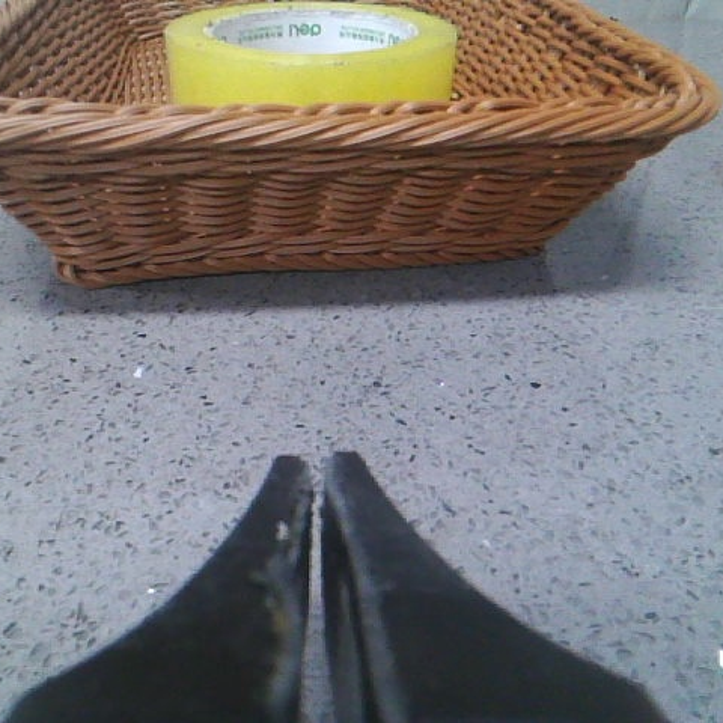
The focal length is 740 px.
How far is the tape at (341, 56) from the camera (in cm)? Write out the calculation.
Real size ~ 10.3 cm
Edges: (168, 57), (454, 49)
Apparent size = sqrt((454 - 168)**2 + (57 - 49)**2) = 286 px
Depth = focal length * real size / apparent size = 740 * 10.3 / 286 = 26.7 cm
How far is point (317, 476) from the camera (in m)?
0.102
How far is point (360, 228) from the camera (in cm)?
24.1
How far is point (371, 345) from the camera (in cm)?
22.8
